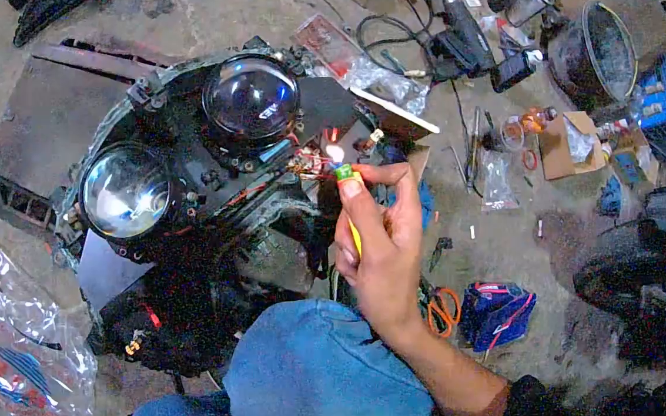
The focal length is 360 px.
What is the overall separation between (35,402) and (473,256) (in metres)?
0.98

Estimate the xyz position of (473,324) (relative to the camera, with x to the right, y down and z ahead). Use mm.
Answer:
(312, 254, 721)

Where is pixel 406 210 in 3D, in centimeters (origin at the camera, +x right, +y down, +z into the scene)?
(6.0, 0.3, 28.9)

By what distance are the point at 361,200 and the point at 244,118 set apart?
0.11m

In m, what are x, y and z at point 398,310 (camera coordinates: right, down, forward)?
(0.053, 0.080, 0.274)

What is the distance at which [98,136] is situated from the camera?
221 mm

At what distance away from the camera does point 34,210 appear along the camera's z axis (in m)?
0.31

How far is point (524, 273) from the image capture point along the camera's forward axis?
80.5 cm

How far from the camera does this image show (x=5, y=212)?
1.006ft

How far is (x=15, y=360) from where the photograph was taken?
0.45 metres

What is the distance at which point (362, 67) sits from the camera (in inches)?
27.70

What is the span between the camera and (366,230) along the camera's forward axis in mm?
269

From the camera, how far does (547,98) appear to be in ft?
2.74

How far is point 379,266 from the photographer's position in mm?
264

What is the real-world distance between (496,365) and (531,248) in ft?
0.97
